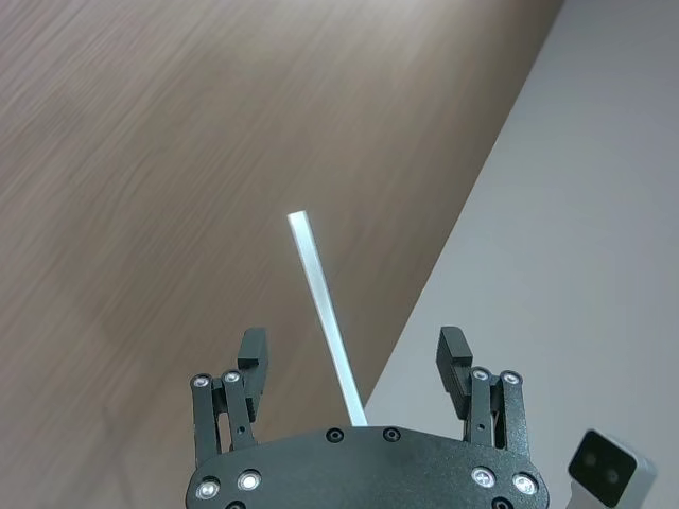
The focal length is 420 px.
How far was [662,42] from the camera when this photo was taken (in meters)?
0.64

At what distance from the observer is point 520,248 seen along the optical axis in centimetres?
74.4

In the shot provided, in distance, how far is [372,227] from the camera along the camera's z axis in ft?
2.28

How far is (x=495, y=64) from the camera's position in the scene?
34.21 inches

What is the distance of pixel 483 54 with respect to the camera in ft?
2.69

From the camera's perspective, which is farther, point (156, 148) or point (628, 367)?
point (628, 367)

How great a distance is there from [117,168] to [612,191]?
2.242ft

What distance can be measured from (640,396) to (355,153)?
519 millimetres

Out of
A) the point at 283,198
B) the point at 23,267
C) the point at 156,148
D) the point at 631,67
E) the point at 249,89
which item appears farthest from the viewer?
the point at 631,67

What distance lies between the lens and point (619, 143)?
0.65 meters

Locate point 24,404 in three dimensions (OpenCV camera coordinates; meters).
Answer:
(-0.269, 0.127, 0.354)

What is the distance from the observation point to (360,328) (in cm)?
74.5

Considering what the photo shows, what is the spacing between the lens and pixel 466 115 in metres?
0.84

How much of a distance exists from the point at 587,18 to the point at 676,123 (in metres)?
0.28

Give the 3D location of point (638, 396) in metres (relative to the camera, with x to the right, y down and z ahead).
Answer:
(0.412, 0.192, 0.568)

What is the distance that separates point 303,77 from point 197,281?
0.885ft

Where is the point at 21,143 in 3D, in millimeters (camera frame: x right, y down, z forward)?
(-236, -84, 308)

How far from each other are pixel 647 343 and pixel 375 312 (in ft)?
1.35

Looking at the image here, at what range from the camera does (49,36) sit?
0.999 feet

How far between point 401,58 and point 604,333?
51.1cm

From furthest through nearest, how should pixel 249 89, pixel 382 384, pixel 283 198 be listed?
pixel 382 384
pixel 283 198
pixel 249 89

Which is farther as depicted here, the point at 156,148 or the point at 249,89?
the point at 249,89

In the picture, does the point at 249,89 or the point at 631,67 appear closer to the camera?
the point at 249,89
